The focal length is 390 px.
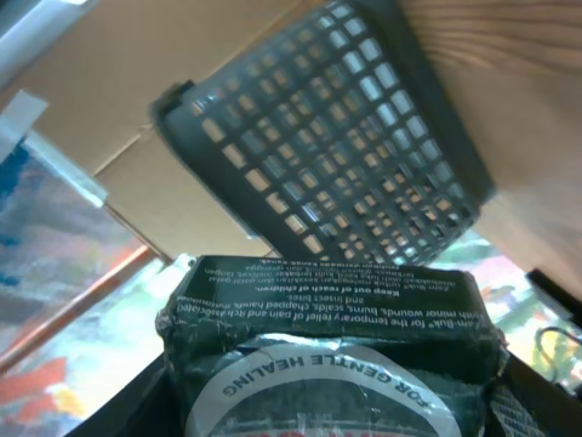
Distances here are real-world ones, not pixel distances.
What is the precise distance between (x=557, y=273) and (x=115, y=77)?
808 mm

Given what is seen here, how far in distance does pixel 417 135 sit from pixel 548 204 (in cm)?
16.1

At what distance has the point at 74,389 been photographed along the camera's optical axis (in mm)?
1045

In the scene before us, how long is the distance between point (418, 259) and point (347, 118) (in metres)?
0.221

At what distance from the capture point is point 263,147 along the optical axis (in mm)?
427

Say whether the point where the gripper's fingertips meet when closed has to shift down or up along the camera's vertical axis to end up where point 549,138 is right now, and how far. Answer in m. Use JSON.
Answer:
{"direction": "up", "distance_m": 0.101}

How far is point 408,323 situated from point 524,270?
731mm

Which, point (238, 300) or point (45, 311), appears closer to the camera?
point (238, 300)

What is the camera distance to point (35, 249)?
0.883 meters

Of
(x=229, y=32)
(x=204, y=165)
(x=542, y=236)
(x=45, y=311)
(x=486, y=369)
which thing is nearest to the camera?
(x=486, y=369)

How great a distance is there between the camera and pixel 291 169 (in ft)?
1.444

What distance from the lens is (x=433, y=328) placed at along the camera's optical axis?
6.6 cm

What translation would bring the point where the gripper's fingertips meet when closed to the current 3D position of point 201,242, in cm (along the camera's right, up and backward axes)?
(-20.7, -1.9, -81.8)

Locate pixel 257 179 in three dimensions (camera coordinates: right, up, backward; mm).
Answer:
(-36, 44, -441)

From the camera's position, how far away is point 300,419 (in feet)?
0.227

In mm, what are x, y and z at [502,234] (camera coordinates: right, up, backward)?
(361, -28, -648)

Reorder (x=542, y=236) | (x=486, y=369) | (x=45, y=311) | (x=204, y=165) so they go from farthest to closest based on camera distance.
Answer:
(x=45, y=311), (x=542, y=236), (x=204, y=165), (x=486, y=369)

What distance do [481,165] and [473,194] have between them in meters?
0.040

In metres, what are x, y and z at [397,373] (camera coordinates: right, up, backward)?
(0.018, -0.026, -0.066)

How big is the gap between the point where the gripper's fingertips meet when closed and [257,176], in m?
0.361

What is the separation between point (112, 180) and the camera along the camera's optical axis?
833 millimetres

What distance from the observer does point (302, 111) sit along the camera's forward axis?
42.1 cm

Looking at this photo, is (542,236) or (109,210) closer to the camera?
(542,236)

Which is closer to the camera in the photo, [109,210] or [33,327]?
[109,210]

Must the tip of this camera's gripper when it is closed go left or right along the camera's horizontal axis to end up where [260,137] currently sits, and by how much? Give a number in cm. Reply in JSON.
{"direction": "left", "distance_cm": 3.8}

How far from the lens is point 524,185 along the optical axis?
42.7 centimetres

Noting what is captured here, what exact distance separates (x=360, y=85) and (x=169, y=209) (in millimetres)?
576
